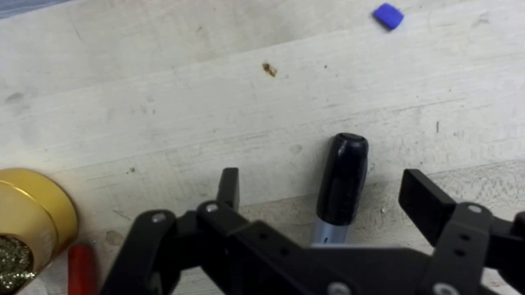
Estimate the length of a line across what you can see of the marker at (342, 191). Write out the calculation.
Actual size ≈ 2.2 cm
Opposite edges: (320, 186), (360, 195)
Size in the image = sqrt((360 - 320)^2 + (195 - 186)^2) = 41 px
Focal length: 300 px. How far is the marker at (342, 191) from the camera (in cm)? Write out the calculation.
Distance = focal length * actual size / size in the image = 300 * 2.2 / 41 = 16.1 cm
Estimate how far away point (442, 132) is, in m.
0.172
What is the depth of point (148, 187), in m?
0.191
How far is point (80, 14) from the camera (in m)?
0.159
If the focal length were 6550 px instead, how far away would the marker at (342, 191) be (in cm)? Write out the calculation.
Distance = focal length * actual size / size in the image = 6550 * 2.2 / 41 = 351.5 cm
